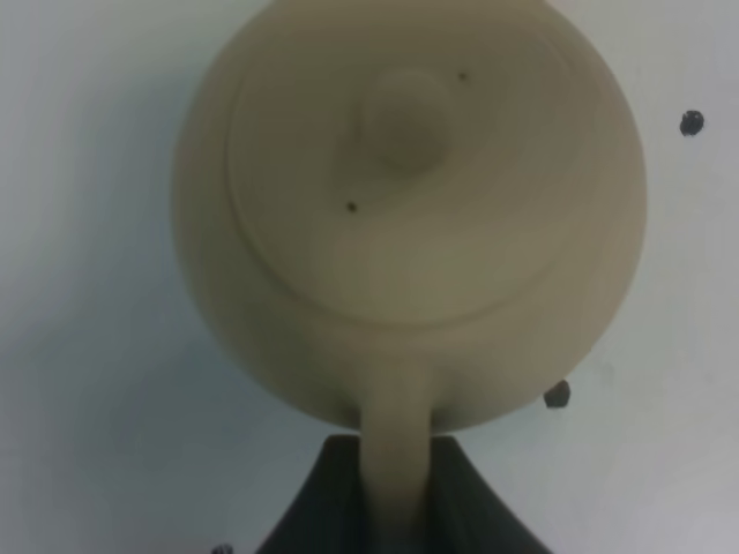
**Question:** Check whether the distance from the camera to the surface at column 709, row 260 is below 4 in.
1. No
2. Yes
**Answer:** 1

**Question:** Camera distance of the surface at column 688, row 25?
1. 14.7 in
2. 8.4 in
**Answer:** 2

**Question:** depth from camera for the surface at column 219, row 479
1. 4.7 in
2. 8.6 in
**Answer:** 2

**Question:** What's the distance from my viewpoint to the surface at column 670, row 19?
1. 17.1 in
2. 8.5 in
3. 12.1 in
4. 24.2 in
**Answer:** 2

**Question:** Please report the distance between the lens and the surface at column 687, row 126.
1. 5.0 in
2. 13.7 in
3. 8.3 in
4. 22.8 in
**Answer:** 3

